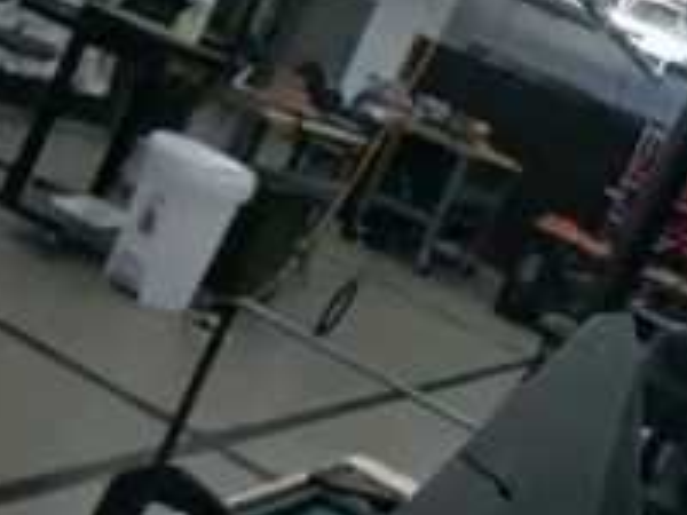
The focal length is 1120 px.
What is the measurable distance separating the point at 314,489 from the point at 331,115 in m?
4.737

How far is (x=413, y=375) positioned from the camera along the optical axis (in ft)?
15.387

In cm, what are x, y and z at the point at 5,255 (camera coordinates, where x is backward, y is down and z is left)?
(-435.3, -1.9, 117.7)

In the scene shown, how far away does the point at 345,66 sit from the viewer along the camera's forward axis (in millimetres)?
5762

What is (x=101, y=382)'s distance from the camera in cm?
350.3

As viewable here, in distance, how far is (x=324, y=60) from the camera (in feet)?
18.981

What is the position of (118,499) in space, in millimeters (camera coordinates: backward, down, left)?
(-737, 146, 131)

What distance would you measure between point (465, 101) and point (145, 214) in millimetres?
1922

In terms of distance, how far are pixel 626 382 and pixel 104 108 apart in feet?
18.251

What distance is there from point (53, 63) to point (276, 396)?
2181 millimetres

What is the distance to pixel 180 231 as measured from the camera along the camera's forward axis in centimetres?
441.6

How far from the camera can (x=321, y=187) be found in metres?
5.180

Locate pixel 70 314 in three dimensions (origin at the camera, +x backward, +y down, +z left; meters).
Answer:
(-3.993, 0.177, 0.873)

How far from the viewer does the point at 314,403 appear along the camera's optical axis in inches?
157.54

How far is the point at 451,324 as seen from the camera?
5564mm

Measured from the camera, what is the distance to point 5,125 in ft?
18.686
